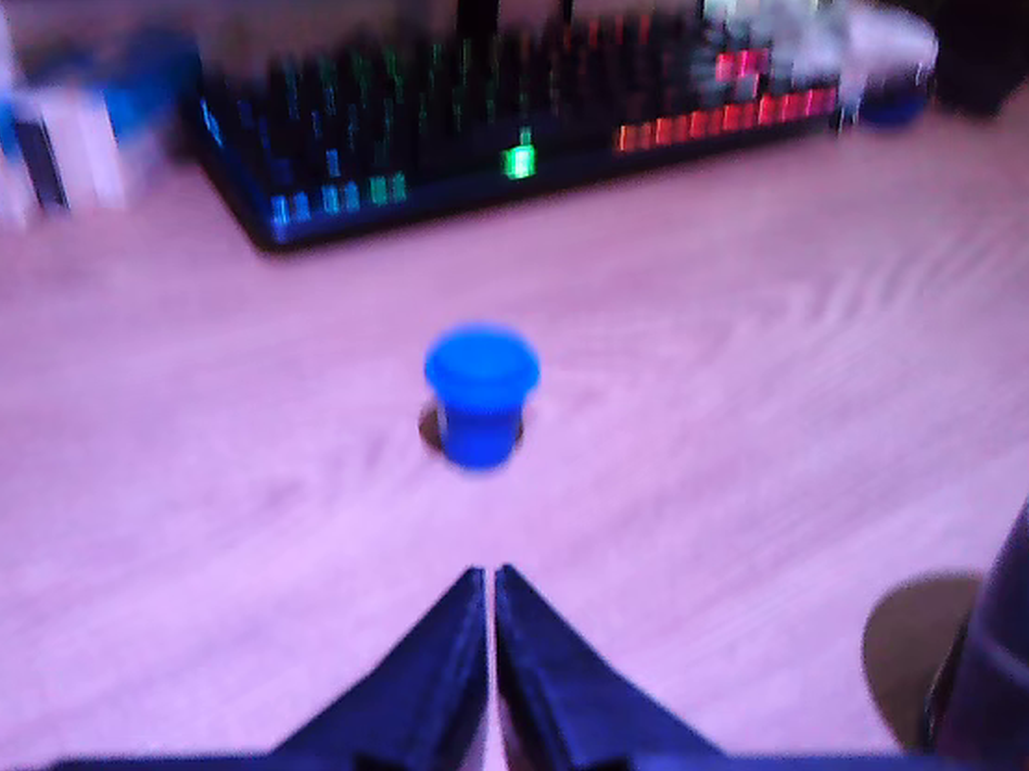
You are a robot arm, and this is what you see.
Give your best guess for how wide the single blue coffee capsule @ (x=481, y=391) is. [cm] 2.8 centimeters
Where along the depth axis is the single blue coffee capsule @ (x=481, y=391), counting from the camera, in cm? 25.2 centimeters
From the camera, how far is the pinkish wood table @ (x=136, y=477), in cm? 27.6 centimeters
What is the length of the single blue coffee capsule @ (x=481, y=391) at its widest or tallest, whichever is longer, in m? 0.048 meters
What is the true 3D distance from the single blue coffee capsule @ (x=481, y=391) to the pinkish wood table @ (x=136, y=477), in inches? 4.7 inches
